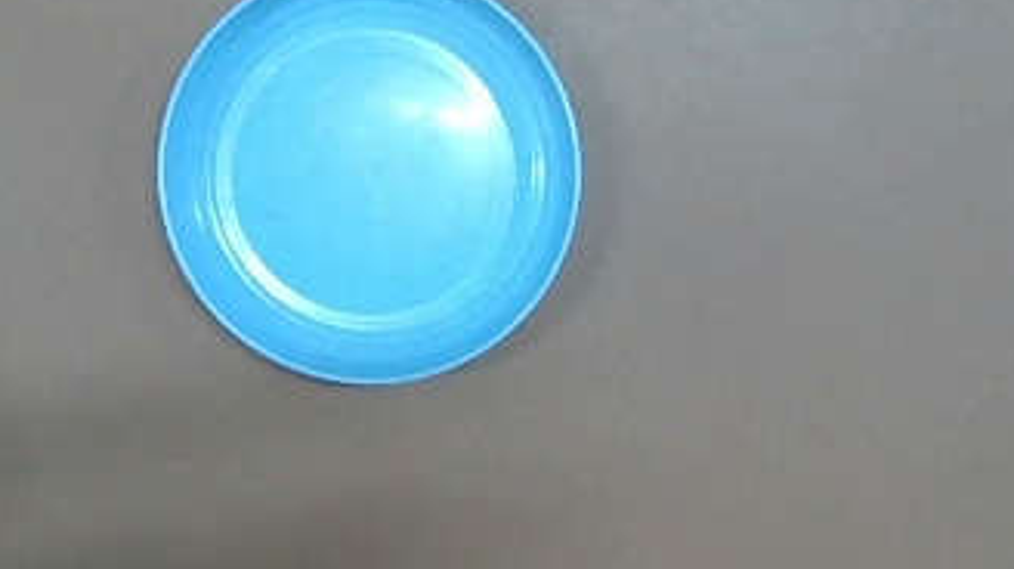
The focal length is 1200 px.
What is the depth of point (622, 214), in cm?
58.0
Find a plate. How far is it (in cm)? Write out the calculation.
Pixel: (369, 137)
Edge pixels: (159, 171), (579, 171)
Span in pixels = 579 - 159 = 420 px
Real span ≈ 19.5 cm
Depth = focal length · real span / span in pixels = 1200 · 19.5 / 420 = 55.7 cm
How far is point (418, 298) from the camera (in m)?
0.574
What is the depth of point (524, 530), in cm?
59.3
